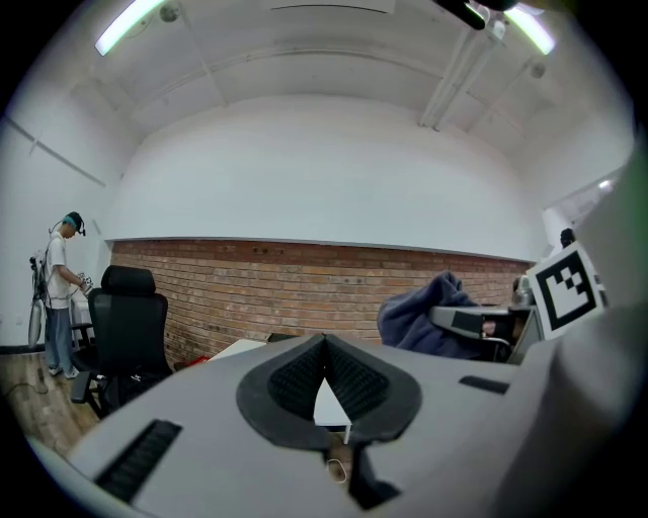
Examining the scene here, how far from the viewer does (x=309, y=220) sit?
3.023 ft

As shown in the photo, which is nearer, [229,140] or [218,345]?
[218,345]

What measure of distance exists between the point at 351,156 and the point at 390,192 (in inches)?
15.78

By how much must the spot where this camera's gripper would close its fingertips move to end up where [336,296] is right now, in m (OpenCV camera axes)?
(0.077, 0.199, 0.875)

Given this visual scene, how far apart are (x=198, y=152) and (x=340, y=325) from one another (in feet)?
6.402

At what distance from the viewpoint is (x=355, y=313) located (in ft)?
3.174

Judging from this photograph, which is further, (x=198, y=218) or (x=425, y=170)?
(x=425, y=170)

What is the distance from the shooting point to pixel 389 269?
40.26 inches

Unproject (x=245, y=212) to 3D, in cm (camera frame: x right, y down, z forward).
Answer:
(-51.6, -30.4, 92.5)

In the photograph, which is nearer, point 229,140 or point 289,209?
point 289,209

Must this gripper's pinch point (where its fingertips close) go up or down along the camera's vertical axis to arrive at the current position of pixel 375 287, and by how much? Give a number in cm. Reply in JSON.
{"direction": "down", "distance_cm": 14.5}

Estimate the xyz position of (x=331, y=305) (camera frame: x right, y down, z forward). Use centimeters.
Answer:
(5.2, 30.4, 97.5)

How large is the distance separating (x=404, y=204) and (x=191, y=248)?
167.2 centimetres

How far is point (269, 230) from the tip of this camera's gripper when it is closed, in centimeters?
89.7

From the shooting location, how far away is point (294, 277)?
100.4cm

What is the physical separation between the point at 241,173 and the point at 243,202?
27.3 centimetres

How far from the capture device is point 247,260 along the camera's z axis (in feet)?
3.350

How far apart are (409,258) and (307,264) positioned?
0.744 meters

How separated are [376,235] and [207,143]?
176.1 centimetres

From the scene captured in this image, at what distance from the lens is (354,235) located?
913mm

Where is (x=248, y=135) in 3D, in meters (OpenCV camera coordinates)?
(-0.666, -1.101, 1.056)

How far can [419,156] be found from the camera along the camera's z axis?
1.015m

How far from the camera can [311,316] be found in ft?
3.149

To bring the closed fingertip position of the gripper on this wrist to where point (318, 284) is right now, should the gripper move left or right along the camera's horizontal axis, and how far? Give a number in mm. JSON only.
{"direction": "left", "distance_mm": 43}

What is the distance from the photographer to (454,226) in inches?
37.13
